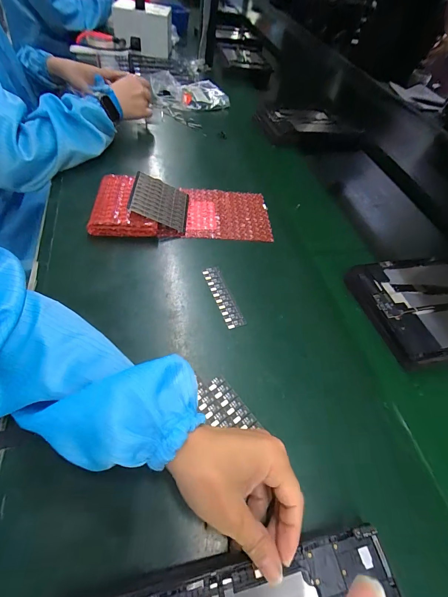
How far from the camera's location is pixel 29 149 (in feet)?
1.452

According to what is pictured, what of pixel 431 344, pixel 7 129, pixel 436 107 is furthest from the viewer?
pixel 436 107

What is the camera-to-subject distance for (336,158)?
768 mm

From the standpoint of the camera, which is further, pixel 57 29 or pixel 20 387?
pixel 57 29

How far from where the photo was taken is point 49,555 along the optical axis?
0.223 metres

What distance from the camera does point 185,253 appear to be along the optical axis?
41.8cm

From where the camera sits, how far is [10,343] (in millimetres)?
250

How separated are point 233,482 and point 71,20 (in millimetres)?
1443

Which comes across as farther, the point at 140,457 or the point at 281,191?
the point at 281,191

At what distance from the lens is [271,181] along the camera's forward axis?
0.804 metres

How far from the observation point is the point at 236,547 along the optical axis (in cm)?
22.7

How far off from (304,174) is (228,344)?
62.1cm

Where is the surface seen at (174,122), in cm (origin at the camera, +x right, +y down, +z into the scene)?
(-11.1, -39.4, 66.0)

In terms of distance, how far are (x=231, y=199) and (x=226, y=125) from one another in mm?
284

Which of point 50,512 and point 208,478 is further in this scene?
point 50,512

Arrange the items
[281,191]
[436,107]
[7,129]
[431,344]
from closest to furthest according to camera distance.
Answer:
[431,344]
[7,129]
[281,191]
[436,107]

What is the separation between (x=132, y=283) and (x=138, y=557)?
0.893 feet

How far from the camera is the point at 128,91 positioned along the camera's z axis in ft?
1.895

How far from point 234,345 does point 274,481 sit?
6.02 inches

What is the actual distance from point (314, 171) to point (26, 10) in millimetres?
1044

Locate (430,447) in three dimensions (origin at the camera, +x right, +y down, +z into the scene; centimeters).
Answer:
(28.3, 20.4, 40.5)

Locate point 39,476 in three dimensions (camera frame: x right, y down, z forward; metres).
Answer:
(-0.159, 0.154, 0.255)

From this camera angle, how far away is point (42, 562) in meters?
0.219
